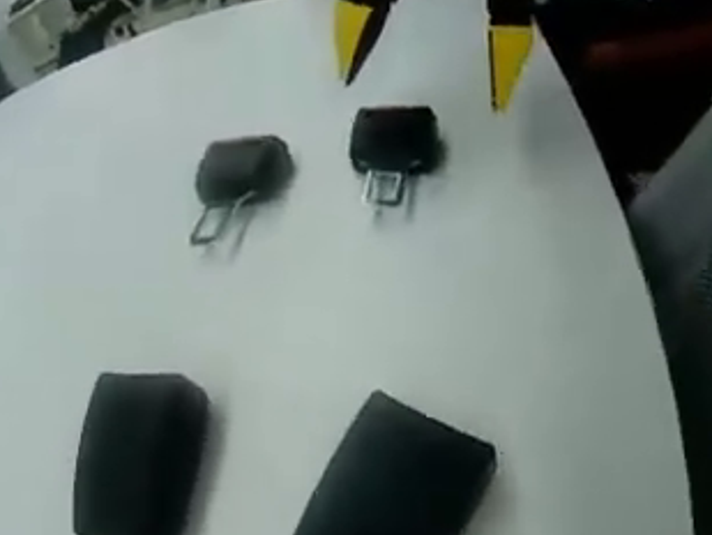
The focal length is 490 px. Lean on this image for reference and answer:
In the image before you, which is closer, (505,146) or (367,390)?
(367,390)

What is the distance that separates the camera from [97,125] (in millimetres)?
408

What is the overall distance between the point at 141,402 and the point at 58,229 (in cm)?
20.9

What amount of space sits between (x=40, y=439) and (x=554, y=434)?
0.787 feet

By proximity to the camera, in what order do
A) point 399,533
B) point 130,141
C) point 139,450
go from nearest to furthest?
point 399,533 → point 139,450 → point 130,141

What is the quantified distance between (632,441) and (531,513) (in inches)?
2.03

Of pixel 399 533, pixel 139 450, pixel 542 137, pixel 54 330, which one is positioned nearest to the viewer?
pixel 399 533

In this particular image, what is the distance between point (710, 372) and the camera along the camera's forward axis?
0.589ft

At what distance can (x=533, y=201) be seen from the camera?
0.250 metres

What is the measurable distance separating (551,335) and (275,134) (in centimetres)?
22.2

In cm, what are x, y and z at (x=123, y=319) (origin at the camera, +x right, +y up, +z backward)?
(-12.3, -2.3, -23.9)

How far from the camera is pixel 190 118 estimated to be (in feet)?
1.206

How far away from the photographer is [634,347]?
0.186m

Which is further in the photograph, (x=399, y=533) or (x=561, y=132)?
(x=561, y=132)

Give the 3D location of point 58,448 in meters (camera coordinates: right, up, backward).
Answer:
(-0.146, -0.079, -0.195)

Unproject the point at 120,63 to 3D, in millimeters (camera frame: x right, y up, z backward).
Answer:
(-286, 269, -525)

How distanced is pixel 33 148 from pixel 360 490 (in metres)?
0.485

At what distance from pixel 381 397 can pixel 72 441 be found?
0.502 ft

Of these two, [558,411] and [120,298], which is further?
[120,298]

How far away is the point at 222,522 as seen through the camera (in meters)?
0.162

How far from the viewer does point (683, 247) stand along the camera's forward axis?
0.682ft

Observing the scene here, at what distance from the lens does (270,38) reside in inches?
18.04

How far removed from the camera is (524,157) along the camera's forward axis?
274mm
